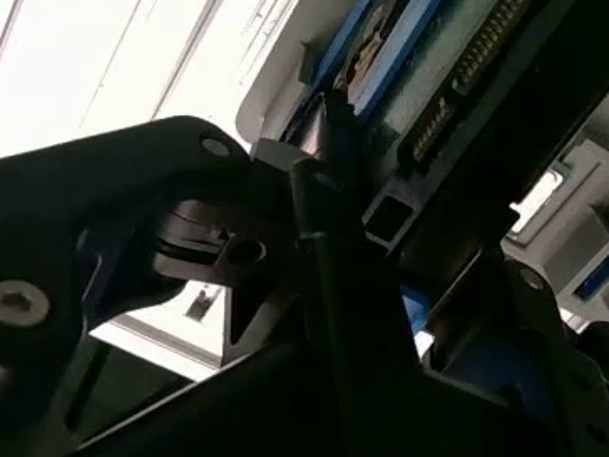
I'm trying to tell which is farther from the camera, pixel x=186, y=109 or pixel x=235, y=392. Pixel x=186, y=109.
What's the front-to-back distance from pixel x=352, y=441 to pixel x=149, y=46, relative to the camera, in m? 0.193 m.
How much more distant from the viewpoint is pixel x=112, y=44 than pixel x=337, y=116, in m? 0.102 m.
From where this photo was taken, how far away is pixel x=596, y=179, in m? 0.260 m.
